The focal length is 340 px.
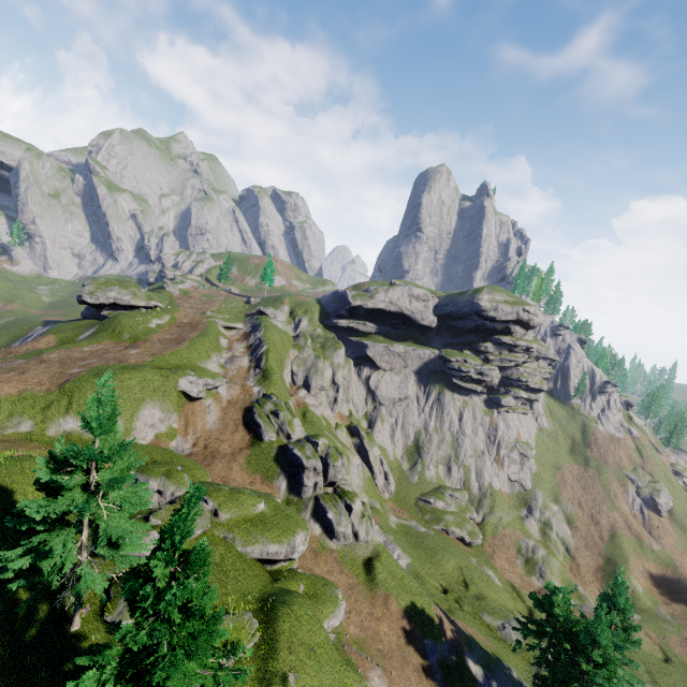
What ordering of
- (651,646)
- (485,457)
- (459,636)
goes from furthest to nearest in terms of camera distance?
(485,457) → (651,646) → (459,636)

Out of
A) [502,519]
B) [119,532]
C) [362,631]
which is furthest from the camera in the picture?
[502,519]

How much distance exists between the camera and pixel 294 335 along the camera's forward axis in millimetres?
72625

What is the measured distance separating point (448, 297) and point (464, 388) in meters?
21.1

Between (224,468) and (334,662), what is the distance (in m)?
23.6

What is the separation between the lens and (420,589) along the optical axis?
3453 cm

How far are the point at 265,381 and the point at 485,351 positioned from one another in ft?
158

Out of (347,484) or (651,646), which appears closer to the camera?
(347,484)

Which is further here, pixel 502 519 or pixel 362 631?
pixel 502 519

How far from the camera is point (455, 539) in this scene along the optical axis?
56969mm

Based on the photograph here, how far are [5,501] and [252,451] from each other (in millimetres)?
22302

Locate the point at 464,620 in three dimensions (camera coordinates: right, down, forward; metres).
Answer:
(13.28, 30.52, 37.78)

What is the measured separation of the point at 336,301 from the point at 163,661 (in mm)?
72500

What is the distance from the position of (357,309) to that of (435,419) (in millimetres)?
28398

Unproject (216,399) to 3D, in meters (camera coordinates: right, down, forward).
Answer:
(-16.81, 7.45, 45.41)

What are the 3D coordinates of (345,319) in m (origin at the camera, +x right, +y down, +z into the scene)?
(0.36, -5.37, 76.44)

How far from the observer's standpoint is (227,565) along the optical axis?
73.2ft

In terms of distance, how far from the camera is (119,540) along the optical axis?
17422 millimetres

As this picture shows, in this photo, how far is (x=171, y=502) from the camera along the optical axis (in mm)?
27312

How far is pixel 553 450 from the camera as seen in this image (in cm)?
7650

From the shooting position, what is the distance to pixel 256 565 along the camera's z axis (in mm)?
24109

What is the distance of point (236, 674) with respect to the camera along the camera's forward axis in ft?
38.0

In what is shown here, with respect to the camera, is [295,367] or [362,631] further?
[295,367]
